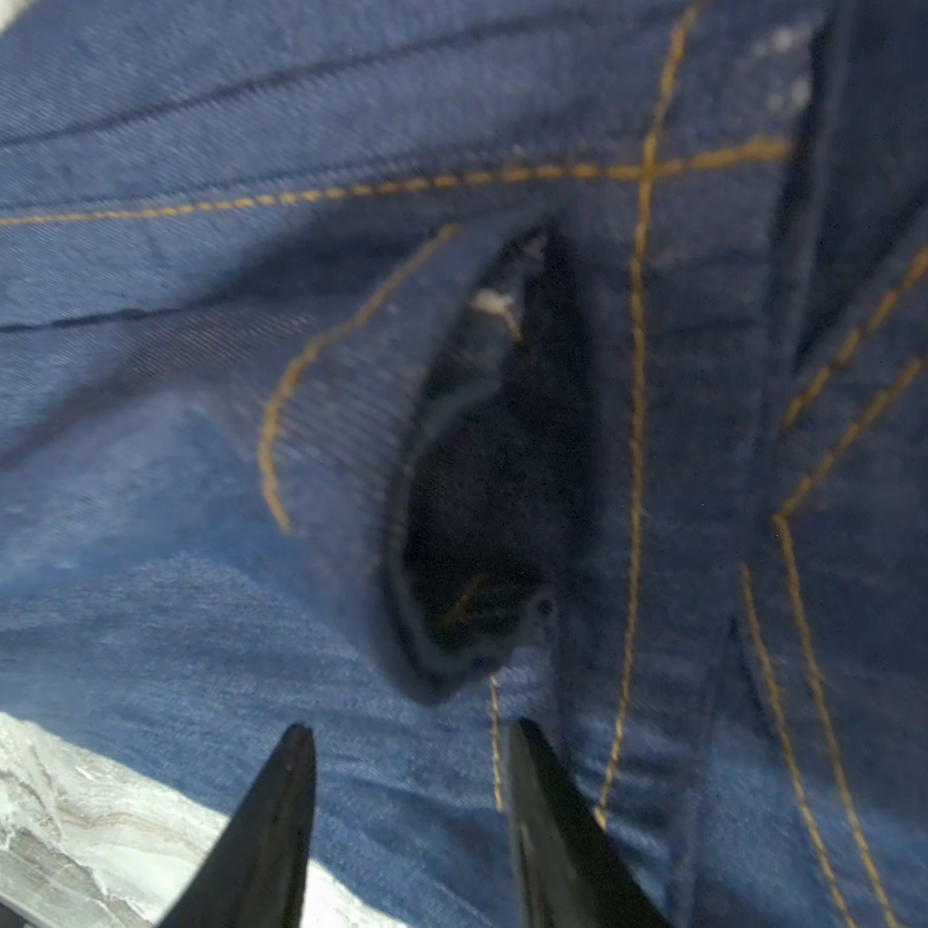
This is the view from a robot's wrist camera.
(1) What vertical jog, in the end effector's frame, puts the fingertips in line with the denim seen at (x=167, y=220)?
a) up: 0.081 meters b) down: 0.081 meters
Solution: a) up: 0.081 meters
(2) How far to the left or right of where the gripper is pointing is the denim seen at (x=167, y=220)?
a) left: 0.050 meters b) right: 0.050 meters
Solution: a) left: 0.050 meters
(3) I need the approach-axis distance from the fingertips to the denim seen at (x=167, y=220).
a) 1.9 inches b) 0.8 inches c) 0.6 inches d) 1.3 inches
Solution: a) 1.9 inches
